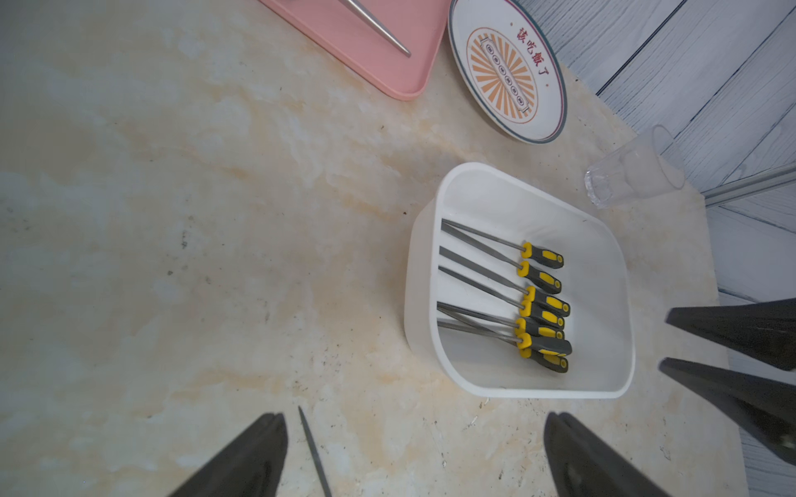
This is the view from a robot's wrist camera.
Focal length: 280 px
### How far is the white storage box at (482, 199) from the end of the gripper fingers? Give it in cm. Tell me briefly.
I estimate 20.5 cm.

### Which way is the yellow-and-black handle at (548, 257) from the gripper, left or right? Tell me briefly.
Right!

### From the camera, how far is the yellow-and-black handle at (548, 257)? Give it in cm. Tell me briefly.
Looks like 31.4 cm.

